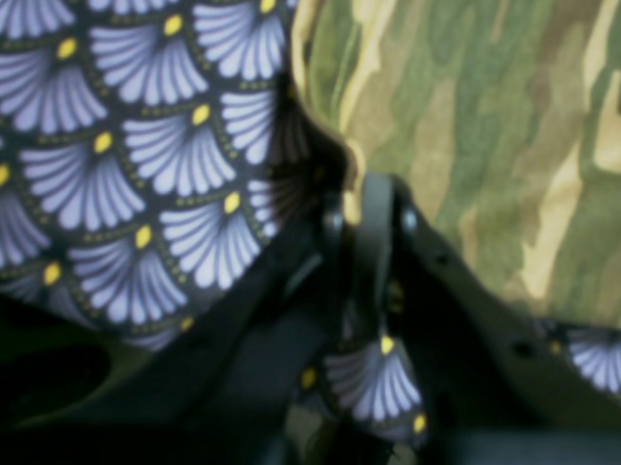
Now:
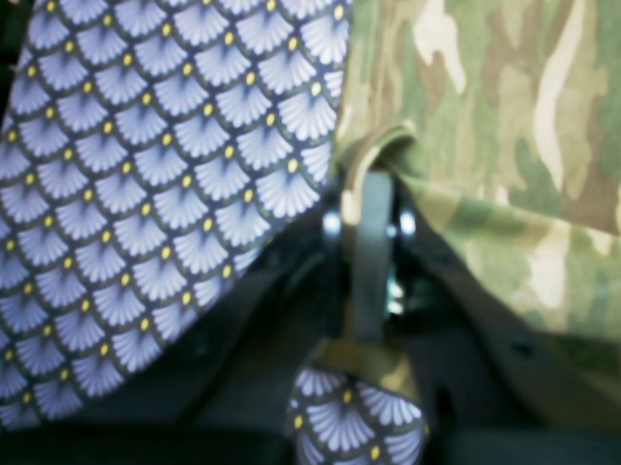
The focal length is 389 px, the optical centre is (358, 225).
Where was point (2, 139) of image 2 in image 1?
out of view
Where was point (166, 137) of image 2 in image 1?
out of view
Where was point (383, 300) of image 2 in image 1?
moved
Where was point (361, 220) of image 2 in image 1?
moved
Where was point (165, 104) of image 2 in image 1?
out of view
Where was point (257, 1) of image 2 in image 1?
out of view
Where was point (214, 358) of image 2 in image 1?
on the gripper
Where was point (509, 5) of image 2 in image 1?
out of view
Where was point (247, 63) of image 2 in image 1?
out of view
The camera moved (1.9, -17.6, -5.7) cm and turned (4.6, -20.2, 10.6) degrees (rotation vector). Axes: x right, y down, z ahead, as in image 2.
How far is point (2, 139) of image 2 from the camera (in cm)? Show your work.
Same point in image 1: out of view, so can't triangulate
Depth by eye ≈ 23.0 cm
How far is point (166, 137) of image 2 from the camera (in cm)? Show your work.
Same point in image 1: out of view, so can't triangulate
Depth by eye ≈ 21.0 cm
